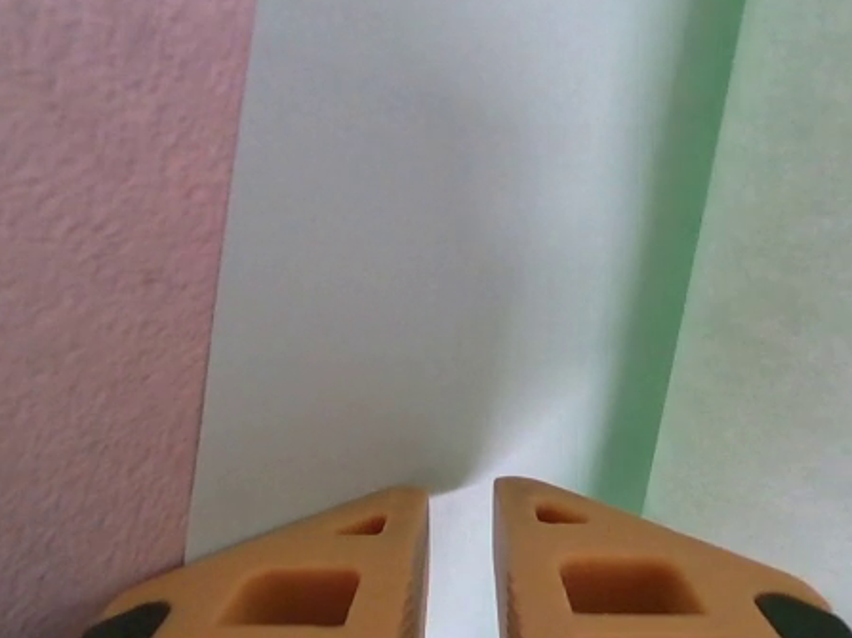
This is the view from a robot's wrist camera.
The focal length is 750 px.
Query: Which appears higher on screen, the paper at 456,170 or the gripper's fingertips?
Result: the paper at 456,170
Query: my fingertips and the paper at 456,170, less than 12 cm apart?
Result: yes
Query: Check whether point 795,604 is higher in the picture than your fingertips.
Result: no
